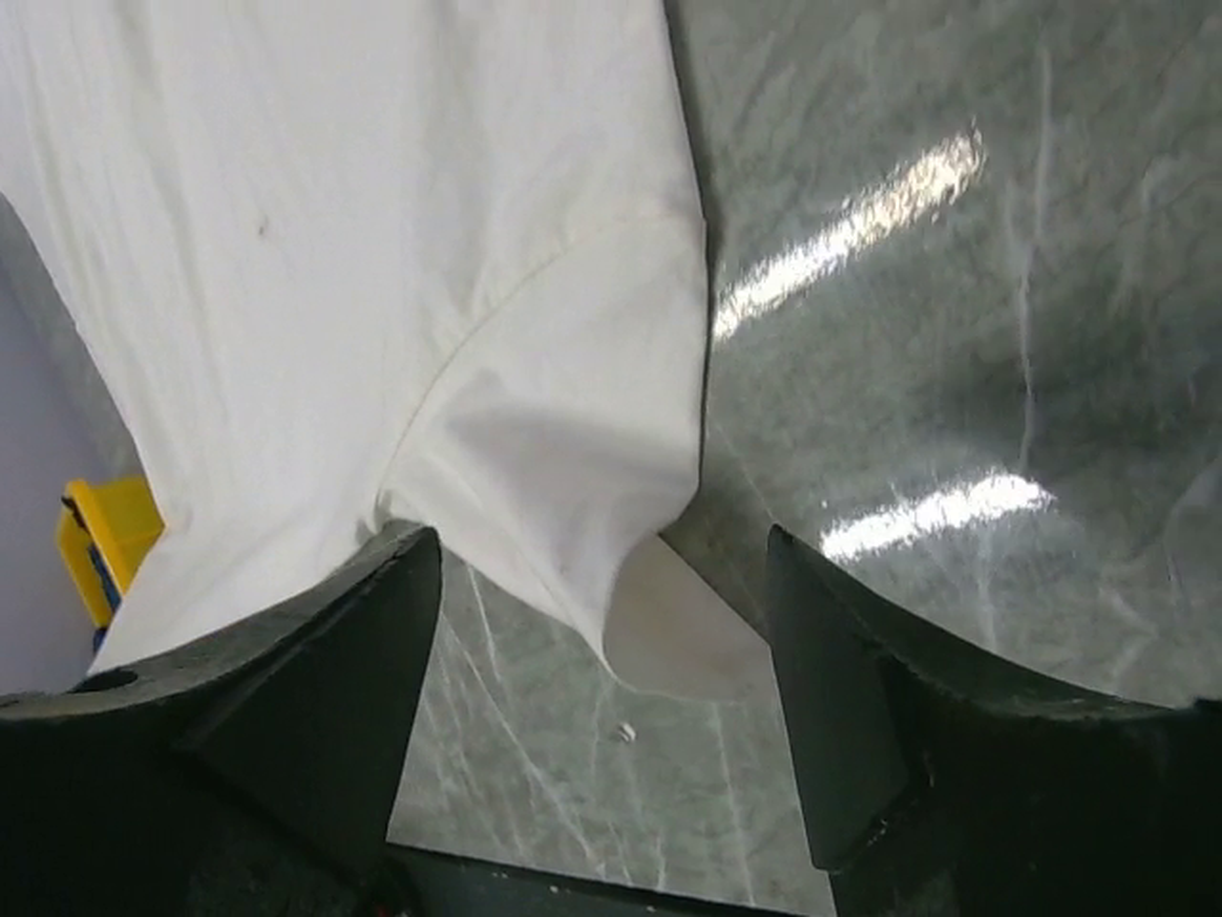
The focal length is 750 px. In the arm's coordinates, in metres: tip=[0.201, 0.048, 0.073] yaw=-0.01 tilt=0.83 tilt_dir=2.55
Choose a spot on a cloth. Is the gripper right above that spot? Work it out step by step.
Cloth: pixel (371, 249)
Where the gripper would land: (782, 442)
Gap right in the picture ≈ -0.183 m
Gap up in the picture ≈ 0.027 m
Picture right, in the arm's axes = (cos(yaw), sin(yaw)) = (cos(-0.01), sin(-0.01)) = (1.000, -0.010)
Picture up, in the arm's axes = (-sin(yaw), cos(yaw)) = (0.010, 1.000)
Move = gap right * picture right + gap up * picture up = -0.183 * (1.000, -0.010) + 0.027 * (0.010, 1.000) = (-0.183, 0.029) m
Goal = tip + move = (0.201, 0.048) + (-0.183, 0.029) = (0.018, 0.077) m
Distance to move = sqrt((-0.183)^2 + 0.029^2) = 0.185 m
Lined up (within 0.02 m)? 0.185 >= 0.02, so no
